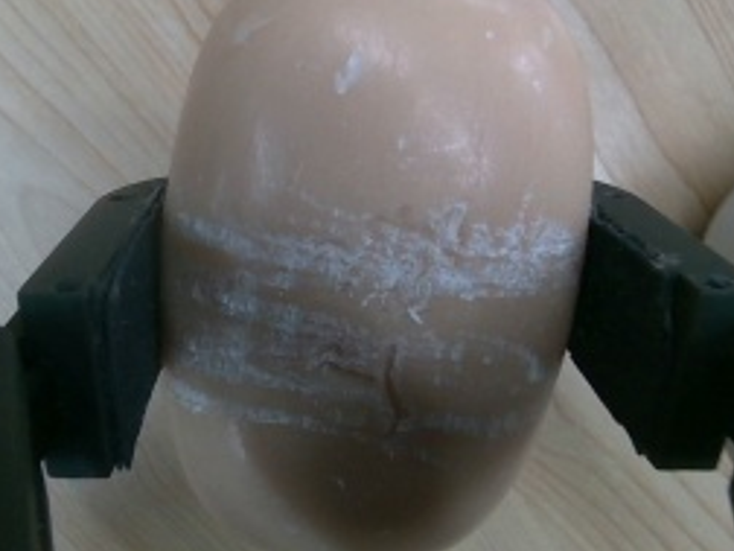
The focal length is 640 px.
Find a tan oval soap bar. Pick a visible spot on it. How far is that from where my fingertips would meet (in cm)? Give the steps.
Where the fingertips would meet: at (375, 240), depth ≈ 11.2 cm
Tan oval soap bar: at (380, 182), depth ≈ 7.3 cm
Ahead = object depth - fingertip depth = 7.3 - 11.2 = -3.9 cm
Right of the fingertips ≈ -0.3 cm
Down from the fingertips ≈ -0.9 cm
Distance = sqrt(ahead^2 + right^2 + down^2) = sqrt((-3.9)^2 + (-0.3)^2 + (-0.9)^2) = 4.0 cm
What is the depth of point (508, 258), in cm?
7.7
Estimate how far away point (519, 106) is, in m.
0.074
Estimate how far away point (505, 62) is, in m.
0.073
